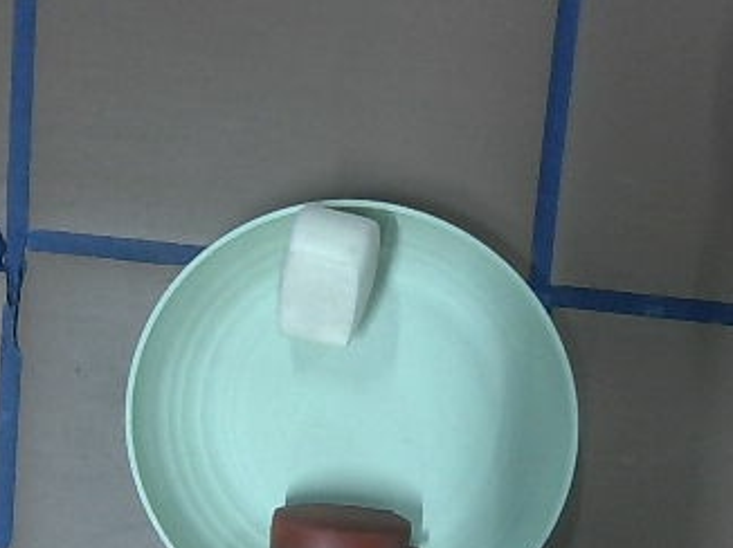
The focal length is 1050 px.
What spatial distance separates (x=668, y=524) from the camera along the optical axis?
0.48 metres

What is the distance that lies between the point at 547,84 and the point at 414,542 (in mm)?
220

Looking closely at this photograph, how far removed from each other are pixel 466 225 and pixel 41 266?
195 millimetres

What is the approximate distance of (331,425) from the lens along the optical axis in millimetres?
490

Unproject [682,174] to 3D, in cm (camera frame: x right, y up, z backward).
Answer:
(14.1, 4.5, -46.6)

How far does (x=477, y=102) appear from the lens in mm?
472

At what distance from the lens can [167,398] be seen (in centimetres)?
48.1

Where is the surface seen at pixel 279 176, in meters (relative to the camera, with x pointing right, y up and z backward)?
(-0.038, 0.043, -0.483)

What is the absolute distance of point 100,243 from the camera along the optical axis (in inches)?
19.42

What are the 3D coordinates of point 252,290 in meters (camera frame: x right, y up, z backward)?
(-0.051, -0.008, -0.482)

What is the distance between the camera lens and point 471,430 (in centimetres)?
48.4

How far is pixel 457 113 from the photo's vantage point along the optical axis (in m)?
0.47

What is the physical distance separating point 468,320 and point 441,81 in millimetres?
106

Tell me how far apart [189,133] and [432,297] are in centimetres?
13.0

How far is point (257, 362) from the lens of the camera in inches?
19.22

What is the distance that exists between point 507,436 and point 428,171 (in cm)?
12.6

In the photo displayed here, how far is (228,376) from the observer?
48.8cm

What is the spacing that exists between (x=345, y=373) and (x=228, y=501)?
0.266 feet
